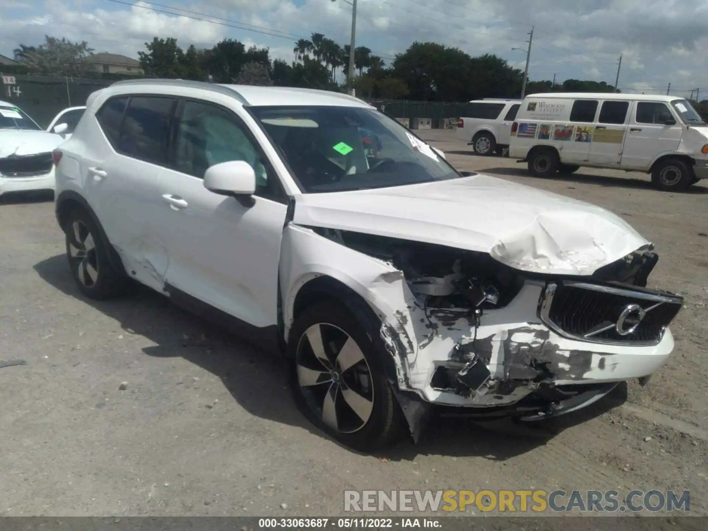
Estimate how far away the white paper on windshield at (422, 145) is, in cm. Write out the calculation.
Opposite edges: (405, 135), (438, 160)
Real size: about 31.3 cm
Apparent size = sqrt((438 - 405)^2 + (160 - 135)^2) = 41 px
Focal length: about 610 px
Depth = focal length * real size / apparent size = 610 * 31.3 / 41 = 465.7 cm
